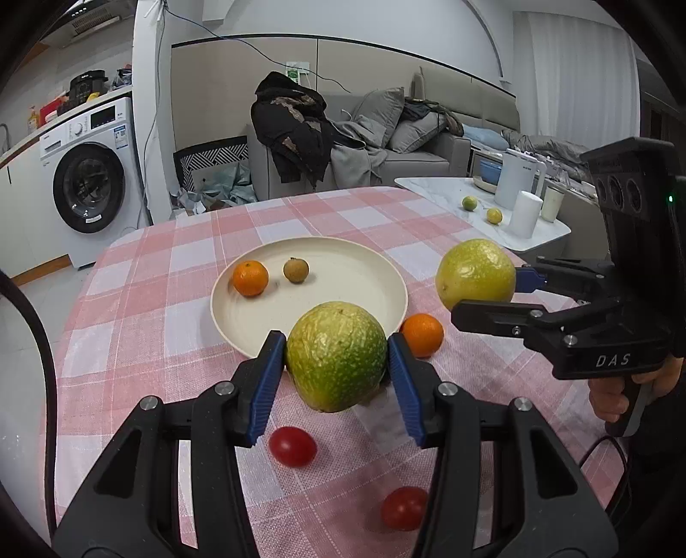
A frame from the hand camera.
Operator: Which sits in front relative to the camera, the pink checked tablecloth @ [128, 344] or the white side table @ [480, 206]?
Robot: Closer: the pink checked tablecloth
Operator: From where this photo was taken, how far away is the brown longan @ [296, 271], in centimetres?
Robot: 28.7 centimetres from the camera.
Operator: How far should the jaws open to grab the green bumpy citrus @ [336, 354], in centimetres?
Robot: About 4.6 centimetres.
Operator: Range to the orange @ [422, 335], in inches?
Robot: Close to 8.3 inches.
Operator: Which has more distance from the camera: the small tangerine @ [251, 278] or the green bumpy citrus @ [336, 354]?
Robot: The small tangerine is more distant.
